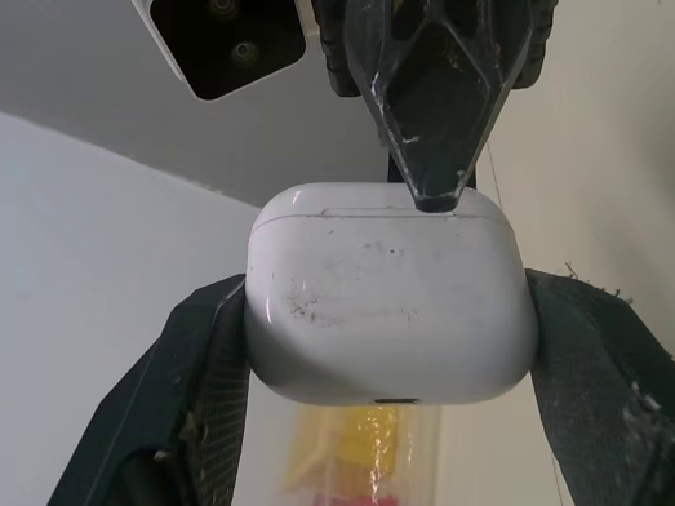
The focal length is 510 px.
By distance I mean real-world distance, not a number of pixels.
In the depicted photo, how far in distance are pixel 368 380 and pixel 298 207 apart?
3.5 centimetres

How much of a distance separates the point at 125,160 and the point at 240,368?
0.92 meters

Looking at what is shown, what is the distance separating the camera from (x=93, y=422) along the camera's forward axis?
0.06 m

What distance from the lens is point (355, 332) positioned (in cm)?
8.4

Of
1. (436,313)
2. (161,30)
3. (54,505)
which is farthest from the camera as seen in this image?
(161,30)

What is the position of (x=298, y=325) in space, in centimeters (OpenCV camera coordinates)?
(-0.6, 1.2, 8.4)

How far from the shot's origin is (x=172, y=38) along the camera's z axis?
14.1 centimetres

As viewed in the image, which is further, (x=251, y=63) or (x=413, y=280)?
(x=251, y=63)

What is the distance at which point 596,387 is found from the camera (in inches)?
2.71

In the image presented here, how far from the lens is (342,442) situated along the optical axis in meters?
0.49

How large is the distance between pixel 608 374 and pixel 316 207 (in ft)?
0.18

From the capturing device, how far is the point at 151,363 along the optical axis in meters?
0.07

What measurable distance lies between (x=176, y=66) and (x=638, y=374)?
0.458 feet

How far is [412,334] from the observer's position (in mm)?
84

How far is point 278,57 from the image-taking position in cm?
15.7

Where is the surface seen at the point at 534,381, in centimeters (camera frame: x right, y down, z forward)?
(3.6, 2.4, 9.2)

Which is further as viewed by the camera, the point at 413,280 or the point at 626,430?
the point at 413,280

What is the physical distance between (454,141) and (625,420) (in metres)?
0.04

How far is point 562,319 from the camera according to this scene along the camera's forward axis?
81 millimetres

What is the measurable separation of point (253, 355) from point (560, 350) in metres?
0.05

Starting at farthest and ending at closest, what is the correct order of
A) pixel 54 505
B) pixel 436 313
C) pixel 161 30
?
pixel 161 30 → pixel 436 313 → pixel 54 505

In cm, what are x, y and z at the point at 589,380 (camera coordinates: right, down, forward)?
(3.6, 1.8, 7.1)

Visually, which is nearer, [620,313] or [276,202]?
[620,313]
